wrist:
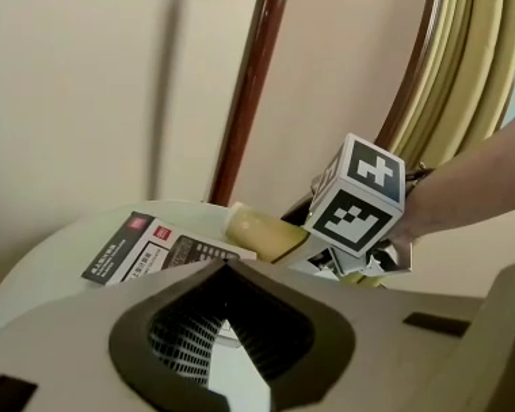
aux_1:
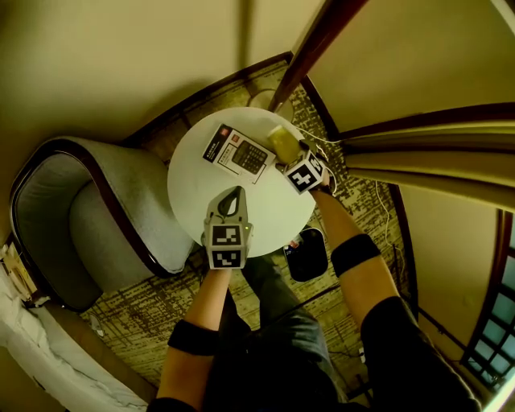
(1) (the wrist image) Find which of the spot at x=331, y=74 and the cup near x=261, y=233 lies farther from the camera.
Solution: the spot at x=331, y=74
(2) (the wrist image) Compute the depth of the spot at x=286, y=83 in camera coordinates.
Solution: ~0.632 m
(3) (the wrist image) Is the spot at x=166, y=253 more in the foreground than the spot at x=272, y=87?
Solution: yes
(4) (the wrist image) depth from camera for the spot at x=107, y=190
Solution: ~0.550 m
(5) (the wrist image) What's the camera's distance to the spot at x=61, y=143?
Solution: ~0.342 m
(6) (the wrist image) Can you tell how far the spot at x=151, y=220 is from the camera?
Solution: ~0.271 m
